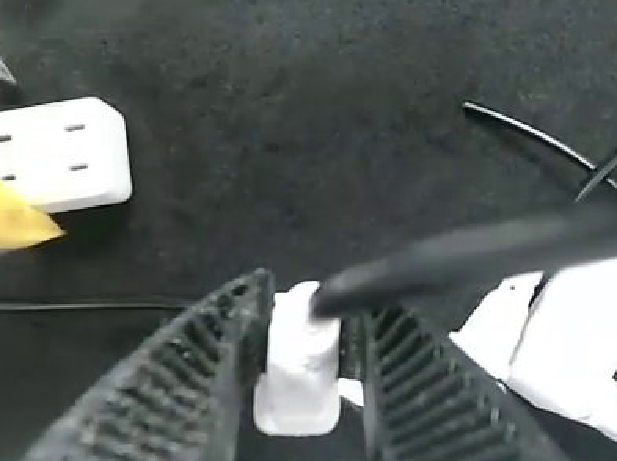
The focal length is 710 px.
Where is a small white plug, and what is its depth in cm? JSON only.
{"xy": [300, 375], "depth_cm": 12.2}
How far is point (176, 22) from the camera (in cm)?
24.1
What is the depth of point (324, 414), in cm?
12.9
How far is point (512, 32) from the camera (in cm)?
24.5
